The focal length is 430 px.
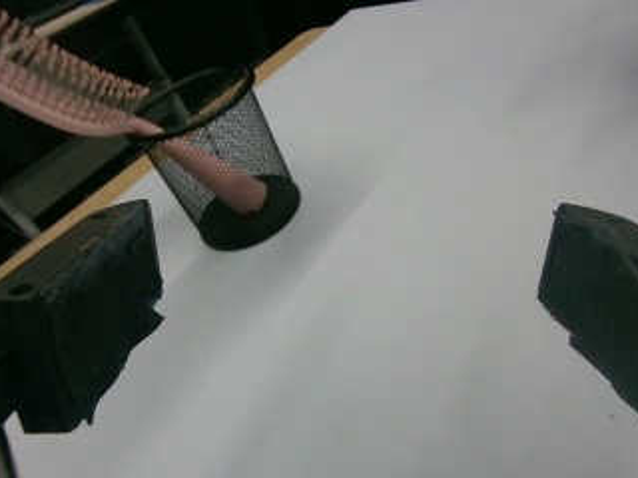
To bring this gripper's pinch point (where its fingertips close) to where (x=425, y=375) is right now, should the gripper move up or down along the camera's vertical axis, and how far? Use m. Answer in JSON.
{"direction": "down", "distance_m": 0.060}

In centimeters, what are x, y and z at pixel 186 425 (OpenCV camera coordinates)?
(-6.7, 9.4, 21.7)

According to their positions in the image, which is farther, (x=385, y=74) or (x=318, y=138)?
(x=385, y=74)

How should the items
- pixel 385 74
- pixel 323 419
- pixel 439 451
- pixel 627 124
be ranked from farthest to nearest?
pixel 385 74
pixel 627 124
pixel 323 419
pixel 439 451

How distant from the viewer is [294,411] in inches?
8.05

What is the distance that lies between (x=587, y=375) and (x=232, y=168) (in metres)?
0.214

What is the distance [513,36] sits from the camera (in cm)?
41.2

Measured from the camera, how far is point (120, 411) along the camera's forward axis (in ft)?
0.776

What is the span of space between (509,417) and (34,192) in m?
1.761

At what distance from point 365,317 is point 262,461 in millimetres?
86

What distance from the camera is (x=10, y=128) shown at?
147.9 centimetres

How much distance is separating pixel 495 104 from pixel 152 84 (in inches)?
67.80

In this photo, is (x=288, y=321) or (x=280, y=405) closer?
(x=280, y=405)

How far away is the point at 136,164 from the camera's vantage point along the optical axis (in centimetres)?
53.4

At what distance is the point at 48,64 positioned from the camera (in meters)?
0.222

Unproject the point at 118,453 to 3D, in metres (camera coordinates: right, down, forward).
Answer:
(-0.101, 0.109, 0.217)

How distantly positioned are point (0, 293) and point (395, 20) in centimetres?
58.2

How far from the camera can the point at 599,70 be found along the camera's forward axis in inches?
12.96

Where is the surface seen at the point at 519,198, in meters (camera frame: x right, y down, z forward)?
(0.120, -0.025, 0.259)

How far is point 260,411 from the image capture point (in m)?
0.210

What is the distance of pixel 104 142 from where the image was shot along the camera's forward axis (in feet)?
5.532

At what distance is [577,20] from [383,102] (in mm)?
192

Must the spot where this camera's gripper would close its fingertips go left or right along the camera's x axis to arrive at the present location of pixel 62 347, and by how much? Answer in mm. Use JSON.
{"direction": "left", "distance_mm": 49}

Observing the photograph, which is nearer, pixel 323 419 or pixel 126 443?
pixel 323 419

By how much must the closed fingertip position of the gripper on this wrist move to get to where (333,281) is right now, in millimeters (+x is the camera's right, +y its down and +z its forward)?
(-1, 23, 146)

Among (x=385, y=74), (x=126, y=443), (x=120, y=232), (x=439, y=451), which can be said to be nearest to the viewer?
(x=120, y=232)

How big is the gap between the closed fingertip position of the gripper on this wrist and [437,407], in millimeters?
109
